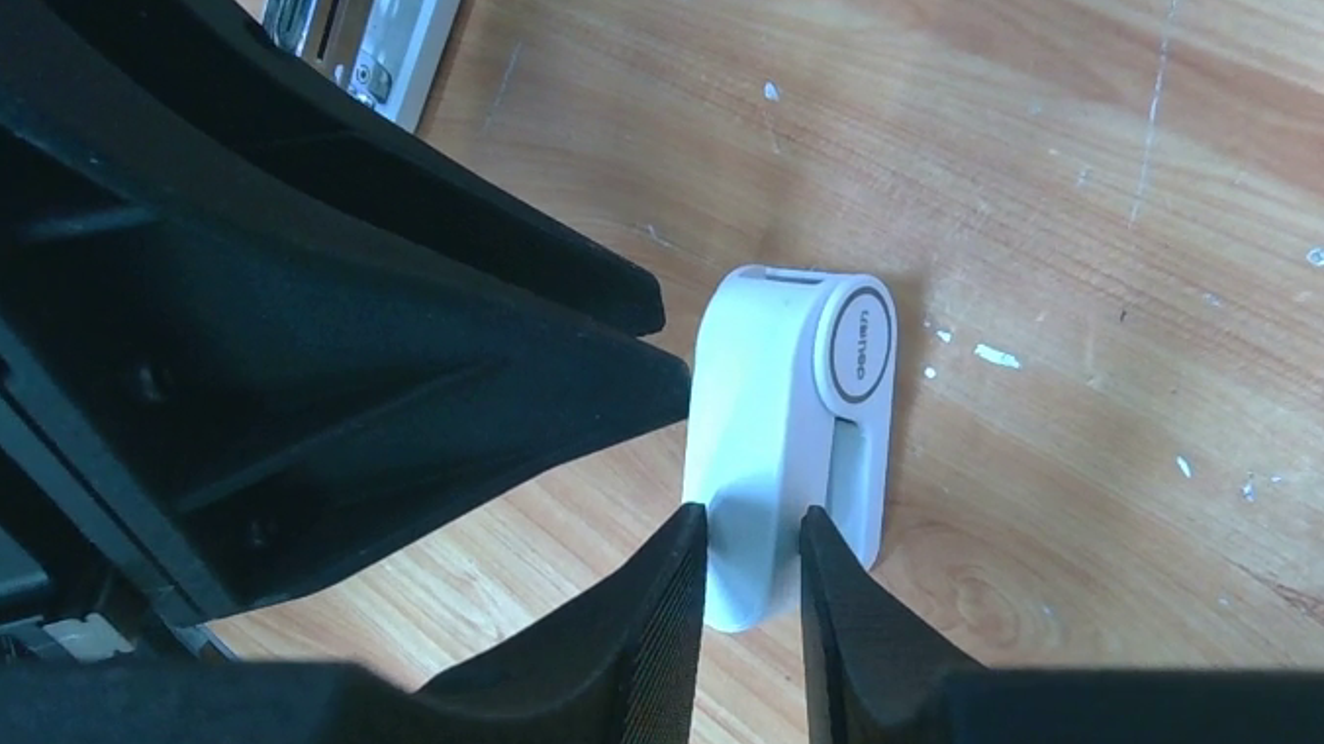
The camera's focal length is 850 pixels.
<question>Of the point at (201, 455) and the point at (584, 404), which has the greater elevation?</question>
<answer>the point at (201, 455)</answer>
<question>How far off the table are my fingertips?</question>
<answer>around 3.3 cm</answer>
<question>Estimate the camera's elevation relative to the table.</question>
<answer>around 16.1 cm</answer>
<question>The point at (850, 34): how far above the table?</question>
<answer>around 0.0 cm</answer>
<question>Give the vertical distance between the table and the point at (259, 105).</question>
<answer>around 7.5 cm</answer>
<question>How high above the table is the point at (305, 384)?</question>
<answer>around 8.0 cm</answer>
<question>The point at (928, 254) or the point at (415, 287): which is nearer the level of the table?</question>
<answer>the point at (928, 254)</answer>
